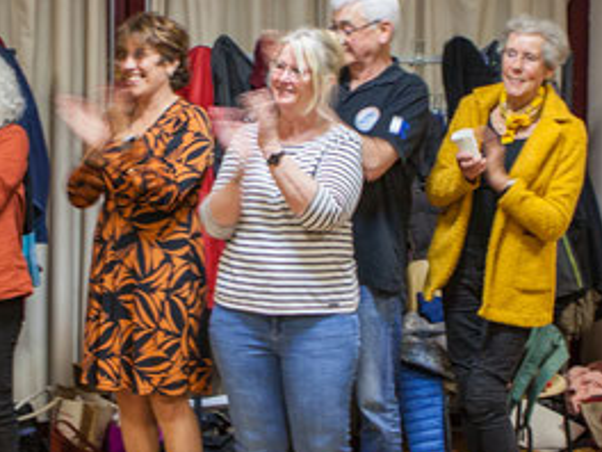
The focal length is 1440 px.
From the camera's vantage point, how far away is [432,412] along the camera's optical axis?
4.61m

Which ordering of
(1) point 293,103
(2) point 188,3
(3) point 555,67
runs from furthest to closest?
(2) point 188,3
(3) point 555,67
(1) point 293,103

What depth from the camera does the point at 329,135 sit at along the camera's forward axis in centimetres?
345

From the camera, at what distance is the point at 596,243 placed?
5039mm

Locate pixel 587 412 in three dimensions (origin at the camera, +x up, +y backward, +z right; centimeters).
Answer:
(-66, -512, 100)

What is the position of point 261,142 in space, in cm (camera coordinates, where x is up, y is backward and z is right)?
(19, -339, -10)

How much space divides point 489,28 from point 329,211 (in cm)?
252

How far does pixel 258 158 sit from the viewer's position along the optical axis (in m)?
3.45

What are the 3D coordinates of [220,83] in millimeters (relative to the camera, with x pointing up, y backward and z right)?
(490, -4984, -283)

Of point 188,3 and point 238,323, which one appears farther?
point 188,3

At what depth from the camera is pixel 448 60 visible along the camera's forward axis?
4.87 metres

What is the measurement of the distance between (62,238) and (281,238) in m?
2.17

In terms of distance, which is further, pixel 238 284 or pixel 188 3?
pixel 188 3

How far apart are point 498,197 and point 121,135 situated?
105 cm

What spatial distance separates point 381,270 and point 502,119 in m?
0.54

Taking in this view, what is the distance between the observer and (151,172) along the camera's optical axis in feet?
11.8

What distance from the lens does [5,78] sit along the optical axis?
3966 mm

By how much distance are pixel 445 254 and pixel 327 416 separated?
31.0 inches

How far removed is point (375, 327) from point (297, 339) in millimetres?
550

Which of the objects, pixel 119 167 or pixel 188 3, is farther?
pixel 188 3

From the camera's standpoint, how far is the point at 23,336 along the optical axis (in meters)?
5.36

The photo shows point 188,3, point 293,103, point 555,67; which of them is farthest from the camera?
point 188,3

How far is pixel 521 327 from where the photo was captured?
395 centimetres
